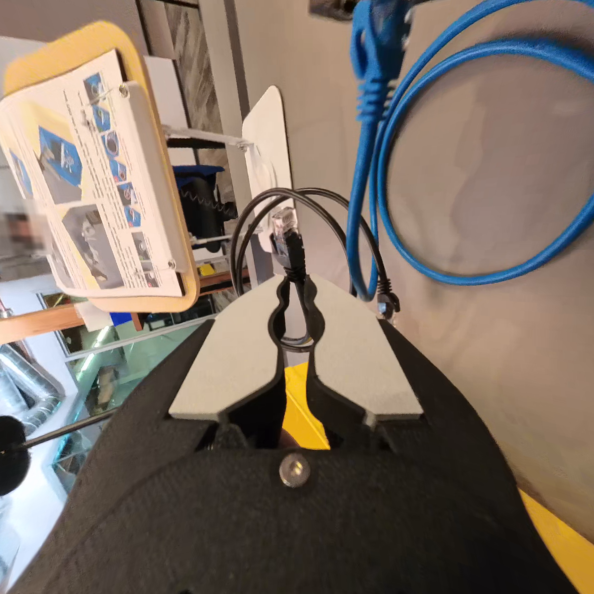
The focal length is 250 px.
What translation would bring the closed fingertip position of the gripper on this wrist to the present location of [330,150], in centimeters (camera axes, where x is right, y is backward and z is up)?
(3.5, -12.4, 14.7)

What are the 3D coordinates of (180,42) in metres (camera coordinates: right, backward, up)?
(-1.530, -3.273, 3.338)

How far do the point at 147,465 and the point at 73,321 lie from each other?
296.1 centimetres

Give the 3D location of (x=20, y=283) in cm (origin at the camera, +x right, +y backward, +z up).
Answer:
(-330.7, -298.5, 16.1)

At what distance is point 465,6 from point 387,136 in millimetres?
71

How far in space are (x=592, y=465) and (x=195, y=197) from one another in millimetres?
1951

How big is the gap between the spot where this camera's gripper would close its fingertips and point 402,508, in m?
0.111

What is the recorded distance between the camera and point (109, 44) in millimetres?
274

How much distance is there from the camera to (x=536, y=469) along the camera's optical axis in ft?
0.547

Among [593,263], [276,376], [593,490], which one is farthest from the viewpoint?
[593,490]

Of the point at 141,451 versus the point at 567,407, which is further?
the point at 567,407

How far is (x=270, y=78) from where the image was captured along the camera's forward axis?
33.3 cm

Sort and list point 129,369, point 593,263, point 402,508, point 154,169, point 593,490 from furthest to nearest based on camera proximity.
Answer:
point 129,369 > point 154,169 > point 593,490 > point 593,263 > point 402,508

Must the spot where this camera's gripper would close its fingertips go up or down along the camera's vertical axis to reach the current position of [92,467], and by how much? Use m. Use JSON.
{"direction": "down", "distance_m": 0.046}

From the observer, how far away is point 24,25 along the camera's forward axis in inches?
124.39

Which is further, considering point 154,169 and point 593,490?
point 154,169

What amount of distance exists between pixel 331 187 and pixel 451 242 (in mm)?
150

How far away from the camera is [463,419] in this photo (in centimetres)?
6.1

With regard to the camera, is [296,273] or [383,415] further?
[296,273]

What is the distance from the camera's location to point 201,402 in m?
0.065

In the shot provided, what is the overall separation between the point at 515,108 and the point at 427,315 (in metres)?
0.140

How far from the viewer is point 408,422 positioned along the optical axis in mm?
61

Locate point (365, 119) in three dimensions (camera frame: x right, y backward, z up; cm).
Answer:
(2.4, -8.6, 6.1)

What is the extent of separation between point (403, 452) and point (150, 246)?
38.6 cm

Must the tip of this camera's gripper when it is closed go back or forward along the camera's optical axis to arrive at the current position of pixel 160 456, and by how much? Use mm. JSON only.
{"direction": "back", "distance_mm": 88}

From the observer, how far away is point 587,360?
0.132m

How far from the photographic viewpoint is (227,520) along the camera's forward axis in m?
0.043
